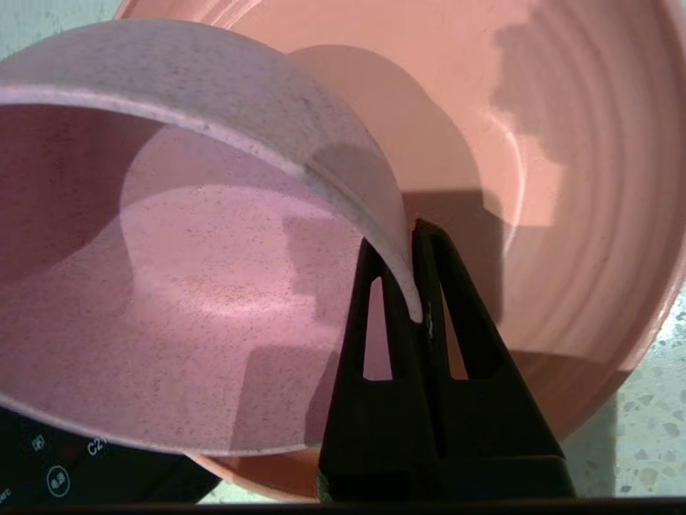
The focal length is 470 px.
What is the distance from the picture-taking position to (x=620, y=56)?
0.13m

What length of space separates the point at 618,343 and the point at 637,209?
3.9cm

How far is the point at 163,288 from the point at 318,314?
0.06m

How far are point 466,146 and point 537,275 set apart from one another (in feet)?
0.17

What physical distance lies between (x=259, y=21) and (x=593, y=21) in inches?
4.92

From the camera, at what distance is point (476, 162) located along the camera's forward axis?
164 millimetres

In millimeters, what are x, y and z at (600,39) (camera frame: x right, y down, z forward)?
(75, -64, 134)

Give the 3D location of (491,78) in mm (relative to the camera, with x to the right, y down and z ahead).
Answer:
(51, -62, 160)

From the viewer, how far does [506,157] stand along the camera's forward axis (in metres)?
0.16

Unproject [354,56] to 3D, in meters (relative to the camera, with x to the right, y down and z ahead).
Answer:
(0.004, -0.076, 0.178)

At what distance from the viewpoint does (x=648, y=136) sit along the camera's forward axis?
0.13 metres

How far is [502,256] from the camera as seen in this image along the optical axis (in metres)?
0.16

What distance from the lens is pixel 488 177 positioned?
16.2cm

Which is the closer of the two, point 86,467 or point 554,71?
point 554,71

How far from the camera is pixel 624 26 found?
0.418ft

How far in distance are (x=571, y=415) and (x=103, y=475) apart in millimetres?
189

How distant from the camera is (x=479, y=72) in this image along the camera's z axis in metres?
0.16

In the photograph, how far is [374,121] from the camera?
0.17m

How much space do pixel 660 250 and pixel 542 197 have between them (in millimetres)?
42

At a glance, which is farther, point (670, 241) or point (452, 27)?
point (452, 27)
